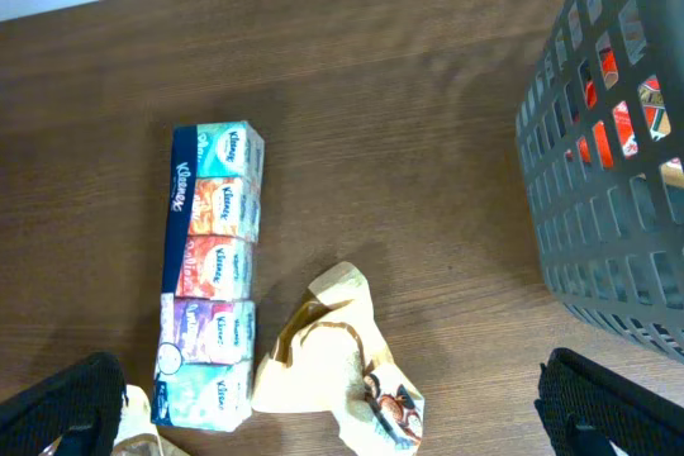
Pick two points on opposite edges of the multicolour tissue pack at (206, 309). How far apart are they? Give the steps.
True size ≈ 26.2 cm
Edge pixels: (200, 428), (216, 124)
Size in pixels = √((216 − 200)² + (428 − 124)²) = 304 px
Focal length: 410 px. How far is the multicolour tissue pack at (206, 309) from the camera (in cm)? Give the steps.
Distance from the camera = focal length × true size / size in pixels = 410 × 26.2 / 304 = 35.3 cm
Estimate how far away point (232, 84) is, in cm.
45.0
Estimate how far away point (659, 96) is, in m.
0.158
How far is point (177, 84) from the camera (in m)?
0.457
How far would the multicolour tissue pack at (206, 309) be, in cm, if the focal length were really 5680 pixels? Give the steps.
Distance from the camera = focal length × true size / size in pixels = 5680 × 26.2 / 304 = 489.5 cm
